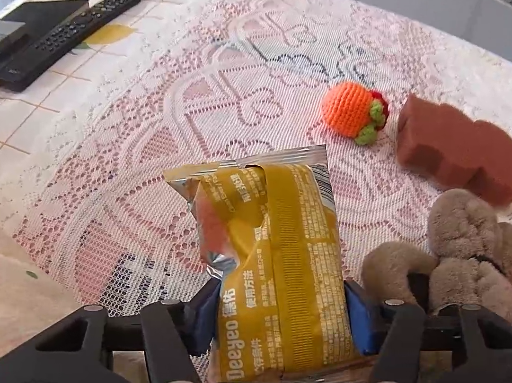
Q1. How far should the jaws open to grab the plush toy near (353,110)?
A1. 5.0 centimetres

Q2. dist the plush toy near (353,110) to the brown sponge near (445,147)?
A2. 7.4 centimetres

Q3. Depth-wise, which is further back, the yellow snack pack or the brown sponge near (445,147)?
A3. the brown sponge

